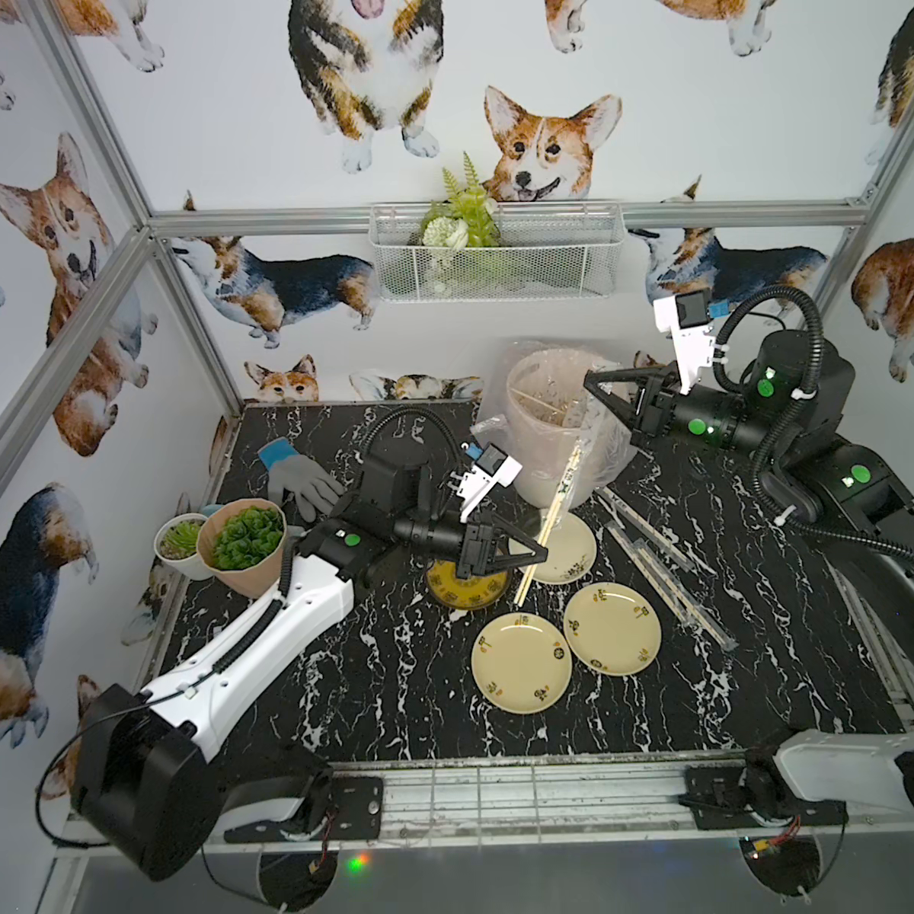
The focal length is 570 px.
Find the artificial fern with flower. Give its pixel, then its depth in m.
(462, 241), 0.831 m
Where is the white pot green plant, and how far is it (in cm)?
(176, 538), 89.5 cm
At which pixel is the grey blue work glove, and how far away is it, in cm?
(286, 471), 113.7 cm
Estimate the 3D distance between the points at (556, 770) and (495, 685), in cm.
13.9
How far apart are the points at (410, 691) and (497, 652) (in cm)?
14.3
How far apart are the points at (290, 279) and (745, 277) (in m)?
0.854
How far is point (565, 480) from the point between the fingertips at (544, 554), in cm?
8.9
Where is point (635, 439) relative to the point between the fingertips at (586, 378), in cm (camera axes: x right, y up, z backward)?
3.6, -6.6, 5.7
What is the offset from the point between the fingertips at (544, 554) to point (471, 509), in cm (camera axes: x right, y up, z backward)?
-8.4, 5.4, 3.0
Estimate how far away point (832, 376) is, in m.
0.434
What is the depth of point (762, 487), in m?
0.479
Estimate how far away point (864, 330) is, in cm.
99.7
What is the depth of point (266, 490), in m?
1.084
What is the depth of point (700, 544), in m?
1.017
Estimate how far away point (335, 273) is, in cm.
105.1
